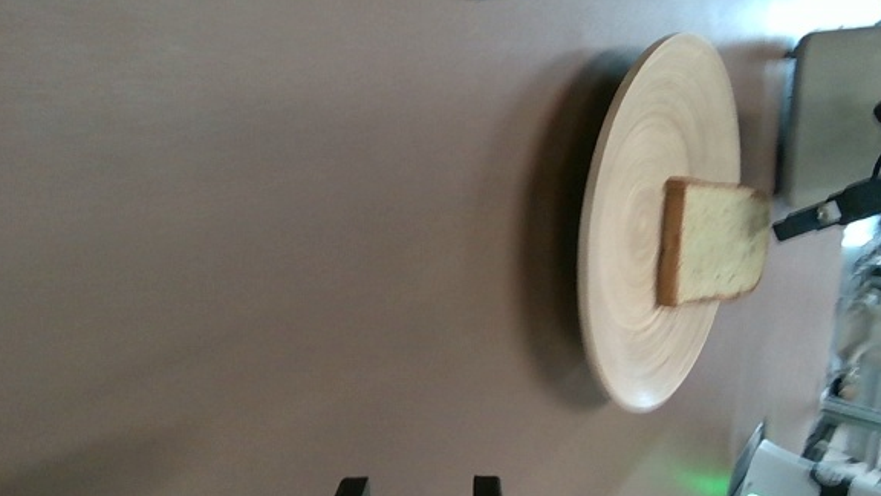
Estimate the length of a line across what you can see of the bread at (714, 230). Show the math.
Physical size ≈ 10.9 cm
Opposite edges: (709, 299), (719, 183)
Apparent size = √((719 − 709)² + (299 − 183)²) = 116 px
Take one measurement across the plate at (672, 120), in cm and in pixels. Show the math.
Physical size ≈ 28.4 cm
Opposite edges: (624, 405), (687, 34)
Apparent size = √((687 − 624)² + (405 − 34)²) = 376 px
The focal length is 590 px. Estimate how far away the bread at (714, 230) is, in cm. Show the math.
Distance from the camera = focal length × physical size ÷ apparent size = 590 × 10.9 ÷ 116 = 55.4 cm
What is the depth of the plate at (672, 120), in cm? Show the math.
Distance from the camera = focal length × physical size ÷ apparent size = 590 × 28.4 ÷ 376 = 44.6 cm
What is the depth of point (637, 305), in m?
0.500
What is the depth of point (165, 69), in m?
0.207
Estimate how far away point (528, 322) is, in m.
0.411
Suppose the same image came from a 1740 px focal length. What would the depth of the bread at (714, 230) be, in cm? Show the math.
Distance from the camera = focal length × physical size ÷ apparent size = 1740 × 10.9 ÷ 116 = 163.5 cm
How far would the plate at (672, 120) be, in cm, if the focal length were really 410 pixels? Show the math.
Distance from the camera = focal length × physical size ÷ apparent size = 410 × 28.4 ÷ 376 = 31.0 cm
